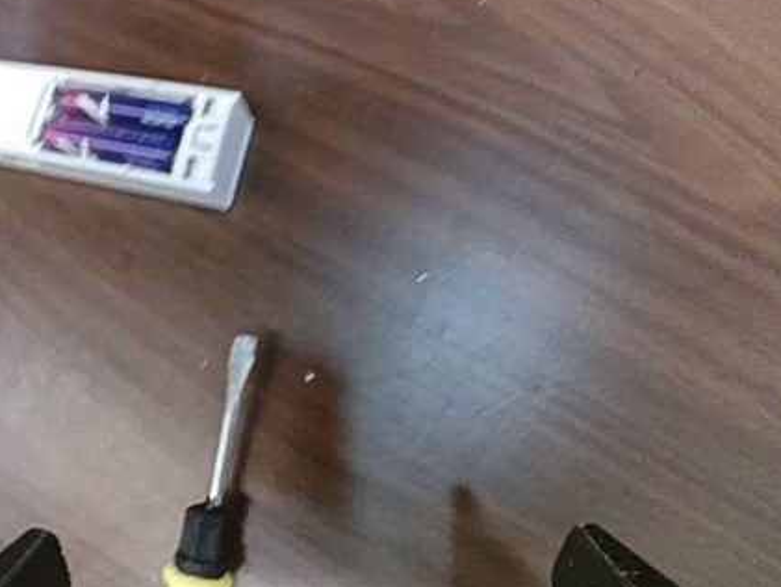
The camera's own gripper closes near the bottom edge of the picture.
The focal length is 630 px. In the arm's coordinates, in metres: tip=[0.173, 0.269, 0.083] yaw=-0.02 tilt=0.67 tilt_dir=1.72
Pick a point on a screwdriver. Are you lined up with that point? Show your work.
Screwdriver: pixel (201, 574)
Where the gripper would land if lowered vertically: (347, 497)
Error right in the picture ≈ -0.038 m
Error up in the picture ≈ -0.021 m
Picture right, in the arm's axes = (cos(yaw), sin(yaw)) = (cos(-0.02), sin(-0.02)) = (1.000, -0.020)
Picture up, in the arm's axes = (-sin(yaw), cos(yaw)) = (0.020, 1.000)
Move = error right × picture right + error up × picture up = -0.038 × (1.000, -0.020) + (-0.021) × (0.020, 1.000) = (-0.038, -0.020) m
Target = tip + move = (0.173, 0.269) + (-0.038, -0.020) = (0.135, 0.249) m
Distance to move = √((-0.038)² + (-0.020)²) = 0.043 m
Lined up (within 0.02 m)? 0.043 ≥ 0.02, so no
